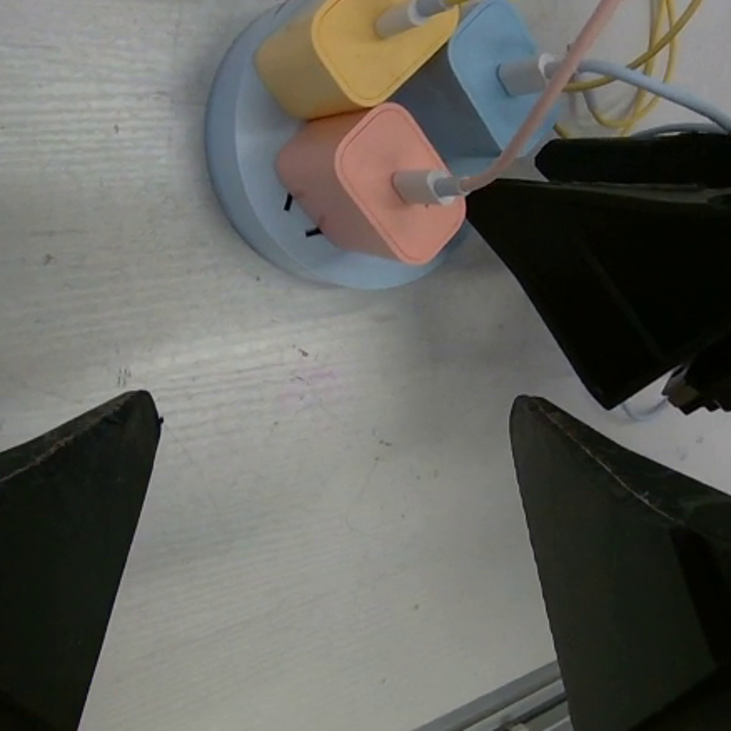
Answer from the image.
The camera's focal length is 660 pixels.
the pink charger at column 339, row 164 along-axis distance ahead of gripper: 5.7 centimetres
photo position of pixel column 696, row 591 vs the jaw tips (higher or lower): lower
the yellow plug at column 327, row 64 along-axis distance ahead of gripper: 7.0 centimetres
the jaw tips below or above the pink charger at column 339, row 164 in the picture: below
